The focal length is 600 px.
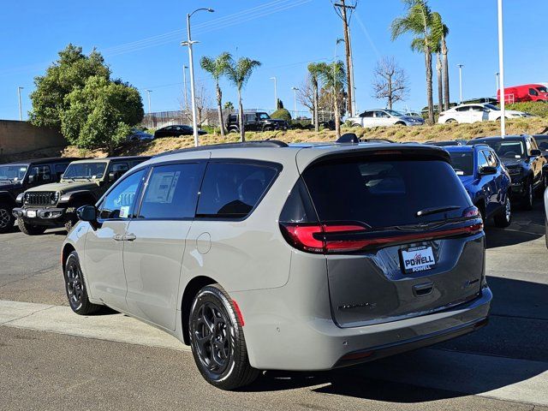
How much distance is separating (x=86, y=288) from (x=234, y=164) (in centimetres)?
289

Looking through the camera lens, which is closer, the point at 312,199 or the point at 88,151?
the point at 312,199

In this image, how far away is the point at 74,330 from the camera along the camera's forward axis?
6.33 m

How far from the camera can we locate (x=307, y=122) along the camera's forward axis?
53.1 metres

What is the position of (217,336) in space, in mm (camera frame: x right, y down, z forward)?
(-422, 967, 4441)

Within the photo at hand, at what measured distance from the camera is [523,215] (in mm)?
13875

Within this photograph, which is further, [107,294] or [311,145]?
[107,294]

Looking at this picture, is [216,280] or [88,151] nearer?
[216,280]

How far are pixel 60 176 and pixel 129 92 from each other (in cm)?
2537

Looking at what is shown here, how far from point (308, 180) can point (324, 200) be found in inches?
7.2

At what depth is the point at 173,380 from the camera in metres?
4.75

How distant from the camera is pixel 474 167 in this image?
11070 millimetres

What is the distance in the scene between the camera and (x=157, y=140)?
135 ft

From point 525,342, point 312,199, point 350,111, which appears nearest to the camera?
point 312,199

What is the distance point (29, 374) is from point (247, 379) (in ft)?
6.56

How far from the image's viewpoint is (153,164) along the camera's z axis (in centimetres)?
562

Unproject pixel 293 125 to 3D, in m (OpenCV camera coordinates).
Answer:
(1.48, -6.16, 46.16)

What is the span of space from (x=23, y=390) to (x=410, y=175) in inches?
133

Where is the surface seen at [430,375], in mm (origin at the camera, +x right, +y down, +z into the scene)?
(1218, 1324, 4672)

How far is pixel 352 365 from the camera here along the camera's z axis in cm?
381

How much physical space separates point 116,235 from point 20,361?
4.58 ft

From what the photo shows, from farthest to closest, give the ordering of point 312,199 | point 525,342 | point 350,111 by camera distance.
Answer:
point 350,111
point 525,342
point 312,199

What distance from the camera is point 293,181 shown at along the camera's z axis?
4.02 metres
